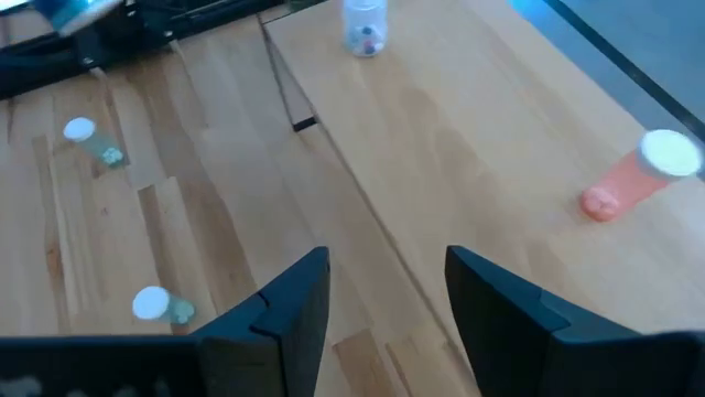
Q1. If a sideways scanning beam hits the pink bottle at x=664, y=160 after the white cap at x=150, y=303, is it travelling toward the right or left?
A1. Right.

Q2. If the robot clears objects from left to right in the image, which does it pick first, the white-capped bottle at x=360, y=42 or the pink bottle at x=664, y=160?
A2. The white-capped bottle.

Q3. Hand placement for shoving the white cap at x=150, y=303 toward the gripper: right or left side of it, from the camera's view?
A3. Left.

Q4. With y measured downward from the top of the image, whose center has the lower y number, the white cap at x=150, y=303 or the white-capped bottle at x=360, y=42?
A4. The white-capped bottle.

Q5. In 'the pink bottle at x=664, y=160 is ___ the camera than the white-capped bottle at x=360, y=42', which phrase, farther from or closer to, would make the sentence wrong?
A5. Farther from.

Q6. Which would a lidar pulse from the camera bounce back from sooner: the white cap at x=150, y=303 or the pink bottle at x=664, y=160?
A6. The pink bottle.

